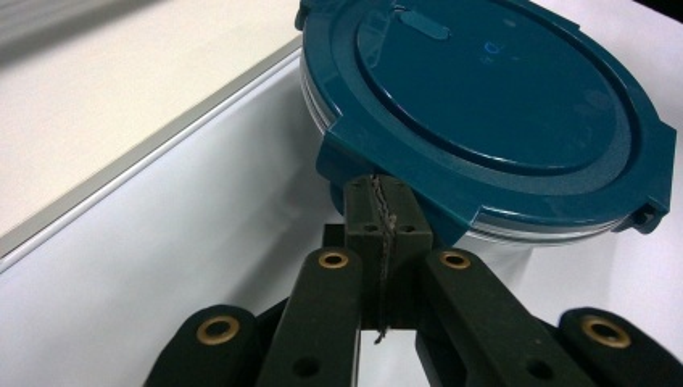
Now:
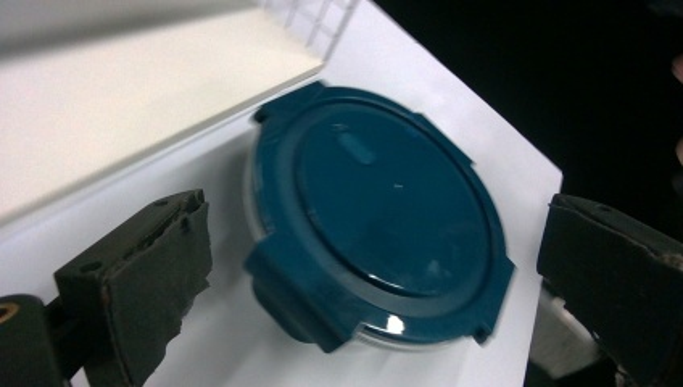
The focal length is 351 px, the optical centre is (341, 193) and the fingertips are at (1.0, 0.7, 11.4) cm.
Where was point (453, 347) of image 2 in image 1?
[611, 237]
